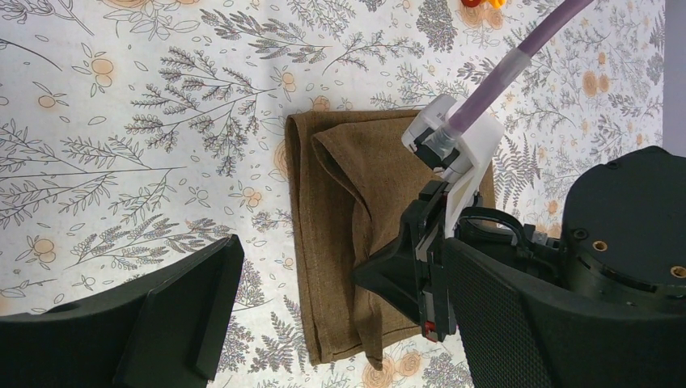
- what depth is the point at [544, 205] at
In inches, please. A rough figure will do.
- The photo places the point at [544, 205] at a depth of 19 inches.
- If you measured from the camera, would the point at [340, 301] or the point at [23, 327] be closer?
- Comparing the point at [340, 301] with the point at [23, 327], the nearer to the camera is the point at [23, 327].
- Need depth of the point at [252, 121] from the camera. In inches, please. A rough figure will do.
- The depth of the point at [252, 121] is 12 inches.
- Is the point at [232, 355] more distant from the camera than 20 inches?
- Nope.
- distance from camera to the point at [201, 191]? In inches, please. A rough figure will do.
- The camera sees the point at [201, 191] at a depth of 11 inches.
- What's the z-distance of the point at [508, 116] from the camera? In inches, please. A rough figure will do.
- Seen from the camera, the point at [508, 116] lies at a depth of 18 inches.
